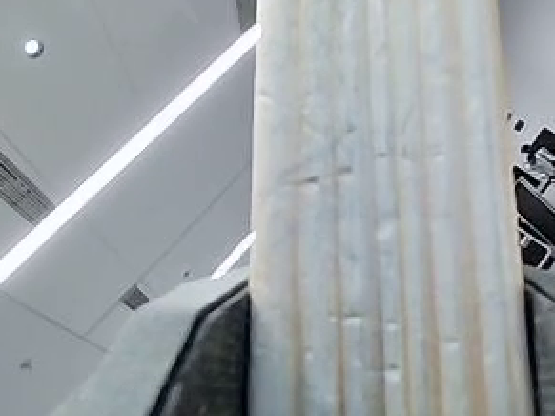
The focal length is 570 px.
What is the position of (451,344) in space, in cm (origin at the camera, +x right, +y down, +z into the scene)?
(2.3, 1.8, 7.4)

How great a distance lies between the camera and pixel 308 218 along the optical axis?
0.274ft

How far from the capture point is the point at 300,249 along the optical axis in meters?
0.082

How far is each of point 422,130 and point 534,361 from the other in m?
0.037

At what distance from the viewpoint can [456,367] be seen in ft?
0.240

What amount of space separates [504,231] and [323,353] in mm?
31

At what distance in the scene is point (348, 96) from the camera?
88 mm

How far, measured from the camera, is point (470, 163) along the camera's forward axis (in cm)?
8.1

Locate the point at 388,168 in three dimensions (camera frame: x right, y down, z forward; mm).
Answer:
(16, -6, 83)

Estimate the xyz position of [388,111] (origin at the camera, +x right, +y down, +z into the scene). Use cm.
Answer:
(1.6, -1.4, 8.6)

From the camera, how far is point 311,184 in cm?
8.5

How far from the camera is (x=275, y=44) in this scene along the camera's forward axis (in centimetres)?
9.4

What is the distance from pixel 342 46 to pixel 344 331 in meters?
0.043

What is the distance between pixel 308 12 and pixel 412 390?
0.059 m

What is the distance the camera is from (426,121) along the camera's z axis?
84 millimetres

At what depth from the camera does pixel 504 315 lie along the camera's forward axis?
0.241 ft
